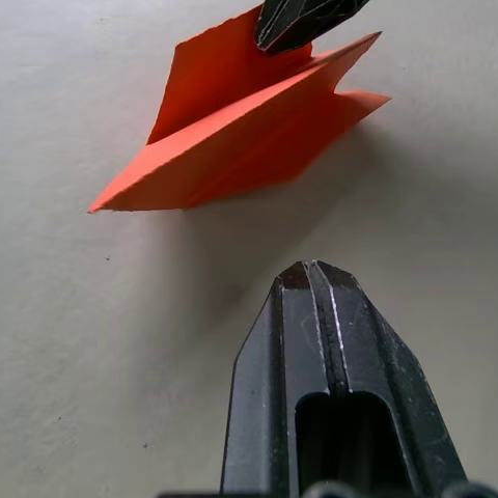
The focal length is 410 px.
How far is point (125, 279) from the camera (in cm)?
13.2
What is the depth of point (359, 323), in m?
0.067
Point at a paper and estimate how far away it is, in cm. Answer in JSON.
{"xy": [260, 99], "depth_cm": 14.2}
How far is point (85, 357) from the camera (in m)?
0.117
